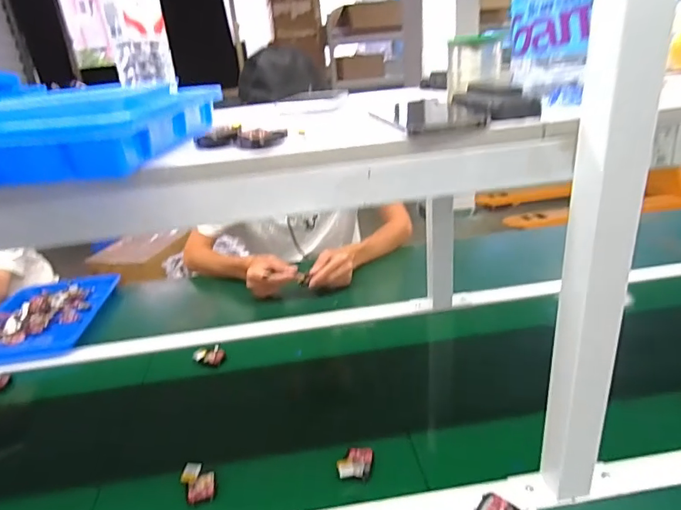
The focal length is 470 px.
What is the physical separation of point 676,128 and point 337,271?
0.656 m

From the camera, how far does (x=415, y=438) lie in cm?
78.4

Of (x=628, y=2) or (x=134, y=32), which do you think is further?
(x=134, y=32)

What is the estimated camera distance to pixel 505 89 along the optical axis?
423 millimetres

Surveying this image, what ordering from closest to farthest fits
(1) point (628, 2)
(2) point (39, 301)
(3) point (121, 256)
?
(1) point (628, 2) < (2) point (39, 301) < (3) point (121, 256)

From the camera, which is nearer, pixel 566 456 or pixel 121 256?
pixel 566 456

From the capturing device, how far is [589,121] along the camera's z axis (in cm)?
38.7

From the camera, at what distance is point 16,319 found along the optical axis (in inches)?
36.79

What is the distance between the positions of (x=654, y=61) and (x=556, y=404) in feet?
1.100

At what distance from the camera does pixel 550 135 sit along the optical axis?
39.9cm

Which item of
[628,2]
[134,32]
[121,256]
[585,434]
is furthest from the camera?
[121,256]

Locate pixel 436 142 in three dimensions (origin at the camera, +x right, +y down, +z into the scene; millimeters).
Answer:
(79, -93, 385)

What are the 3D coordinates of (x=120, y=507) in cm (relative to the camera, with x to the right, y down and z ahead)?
(-26.7, 30.7, 56.2)

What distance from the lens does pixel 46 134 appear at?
310mm

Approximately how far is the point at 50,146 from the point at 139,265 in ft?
7.647

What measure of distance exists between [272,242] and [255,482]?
73.2cm

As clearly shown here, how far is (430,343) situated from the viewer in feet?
3.152

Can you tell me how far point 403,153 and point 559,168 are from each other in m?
0.146

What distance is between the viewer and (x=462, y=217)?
288.0 cm

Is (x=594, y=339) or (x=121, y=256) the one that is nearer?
(x=594, y=339)

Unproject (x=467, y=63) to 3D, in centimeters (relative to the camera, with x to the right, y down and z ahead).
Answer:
(13.6, -20.7, 50.5)

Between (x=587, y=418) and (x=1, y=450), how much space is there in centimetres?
135.9

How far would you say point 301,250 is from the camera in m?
1.232
